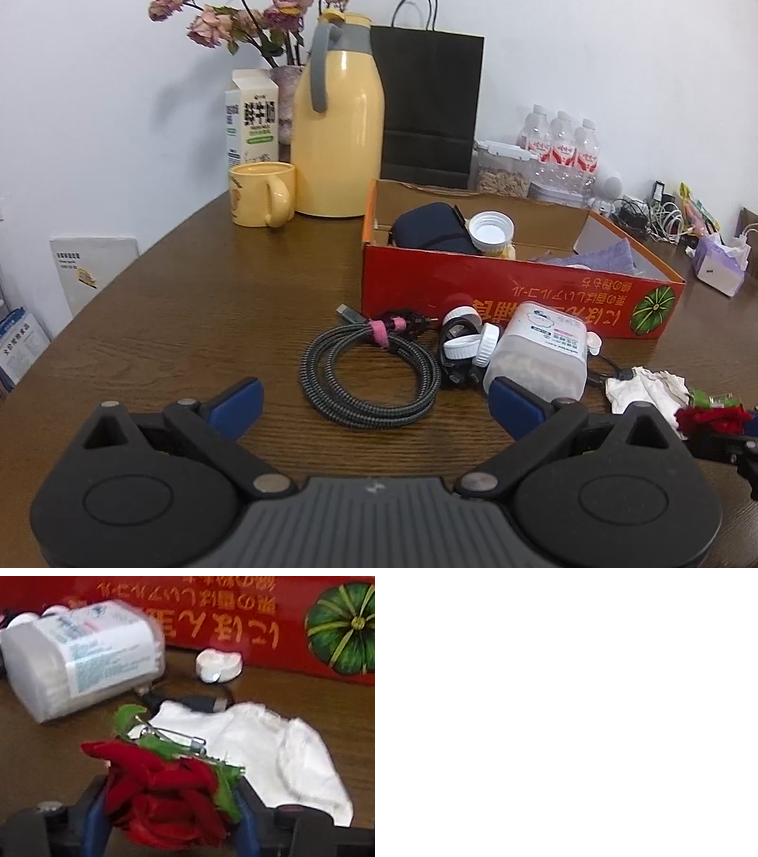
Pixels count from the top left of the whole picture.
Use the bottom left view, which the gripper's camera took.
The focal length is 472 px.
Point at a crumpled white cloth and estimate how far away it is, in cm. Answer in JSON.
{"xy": [265, 744], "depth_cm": 21.8}
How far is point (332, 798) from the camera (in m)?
0.182
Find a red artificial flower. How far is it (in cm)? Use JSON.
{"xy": [158, 789], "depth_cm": 12.3}
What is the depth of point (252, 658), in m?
0.295
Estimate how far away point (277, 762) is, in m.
0.207
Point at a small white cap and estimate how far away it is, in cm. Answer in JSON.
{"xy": [219, 666], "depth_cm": 28.6}
